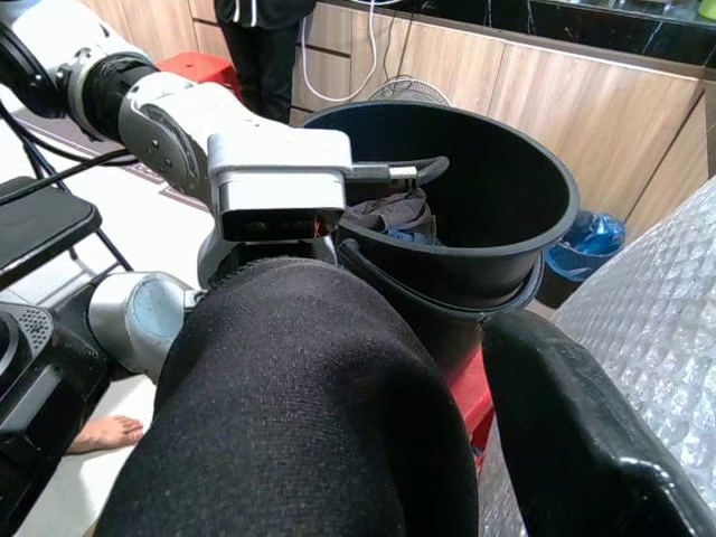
Operator: Compute the depth of the cloth near column 302, row 403 in camera coordinates. Answer in mm. Answer in JSON.
Robot: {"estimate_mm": 71}
Operator: depth of point column 28, row 91
Answer in mm. Answer in JSON.
Robot: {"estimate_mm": 262}
Operator: What distance separates the cloth near column 302, row 403 from point column 90, row 126? Answer in mm. Answer in JSON.
Robot: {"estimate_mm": 280}
Operator: Which of point column 704, row 347 and point column 90, row 126 is the camera farther from? Answer in JSON.
Robot: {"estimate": "point column 90, row 126"}
Operator: What's the z-distance of point column 412, row 172 from the camera? Answer in mm. Answer in JSON.
Robot: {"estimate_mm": 174}
Operator: Can you tell me which is farther away, point column 151, row 355 or point column 36, row 329? Answer in JSON.
Robot: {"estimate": "point column 151, row 355"}
